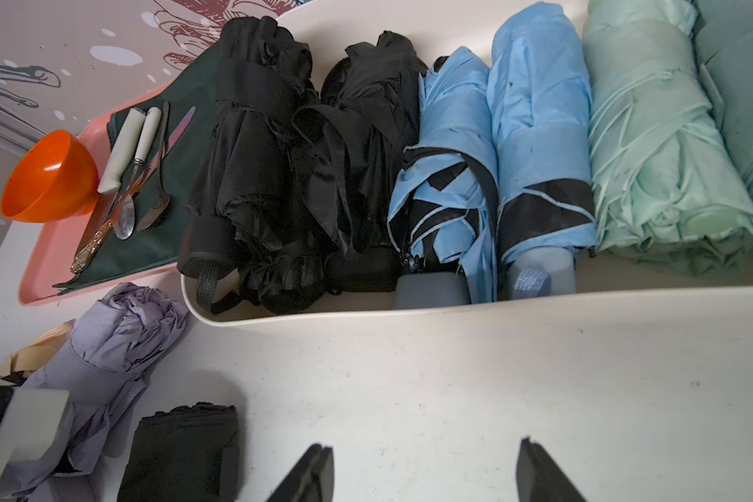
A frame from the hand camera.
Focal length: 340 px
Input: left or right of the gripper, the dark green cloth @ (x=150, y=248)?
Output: left
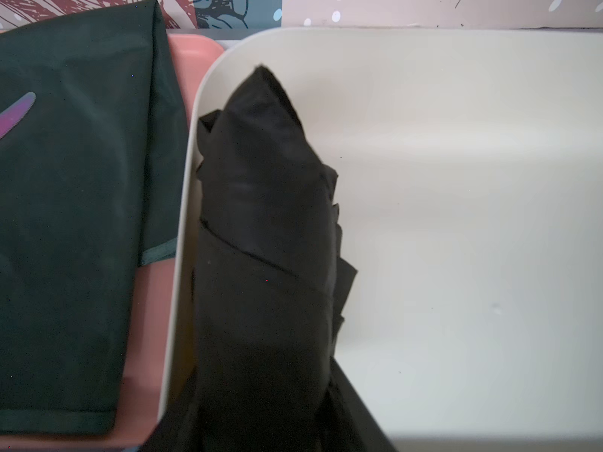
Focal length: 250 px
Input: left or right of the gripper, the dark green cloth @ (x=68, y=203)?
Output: left
